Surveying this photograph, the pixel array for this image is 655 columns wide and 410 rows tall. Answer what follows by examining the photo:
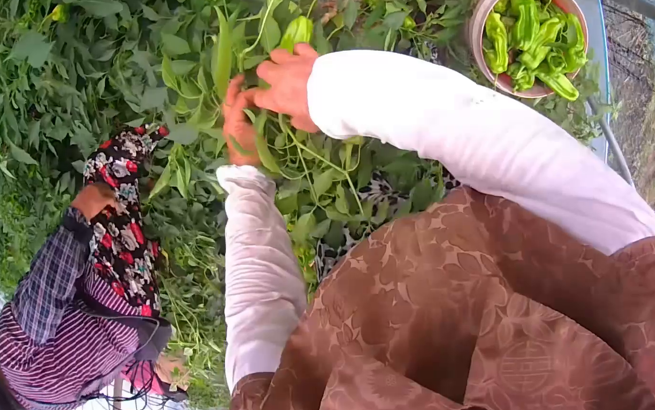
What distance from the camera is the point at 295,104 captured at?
0.296m

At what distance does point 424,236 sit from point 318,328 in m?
0.108

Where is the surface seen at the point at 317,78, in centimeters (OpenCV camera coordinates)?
(-1.2, -11.7, 25.8)

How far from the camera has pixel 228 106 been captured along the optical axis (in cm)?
39.3

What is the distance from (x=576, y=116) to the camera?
752 millimetres

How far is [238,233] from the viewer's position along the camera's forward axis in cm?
36.6

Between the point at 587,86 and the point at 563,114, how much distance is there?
0.173 meters

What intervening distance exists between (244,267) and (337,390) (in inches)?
10.24

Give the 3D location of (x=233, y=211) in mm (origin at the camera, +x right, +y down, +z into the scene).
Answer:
(-128, 10, 386)

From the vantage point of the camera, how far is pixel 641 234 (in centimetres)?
10.1

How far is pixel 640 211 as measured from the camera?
0.105 m

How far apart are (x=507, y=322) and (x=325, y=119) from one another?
9.30 inches

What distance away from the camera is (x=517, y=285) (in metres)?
0.149

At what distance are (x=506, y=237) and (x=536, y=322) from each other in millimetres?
87

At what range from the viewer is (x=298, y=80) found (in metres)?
0.291

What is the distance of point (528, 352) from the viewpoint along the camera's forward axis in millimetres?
94

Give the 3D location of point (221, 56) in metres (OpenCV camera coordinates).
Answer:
(-0.131, -0.165, 0.296)
